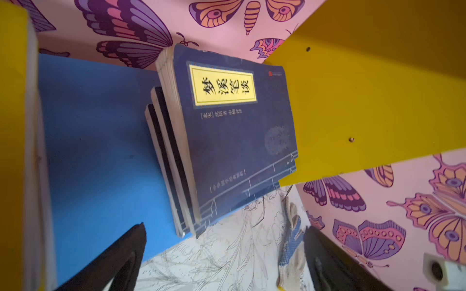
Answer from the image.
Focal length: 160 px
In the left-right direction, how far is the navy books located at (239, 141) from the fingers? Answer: right: 0.7 inches
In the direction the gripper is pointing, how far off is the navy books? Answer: 3.6 inches
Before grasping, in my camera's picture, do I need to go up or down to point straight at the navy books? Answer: up
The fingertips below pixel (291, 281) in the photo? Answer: no
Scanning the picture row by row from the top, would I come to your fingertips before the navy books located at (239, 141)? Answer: no
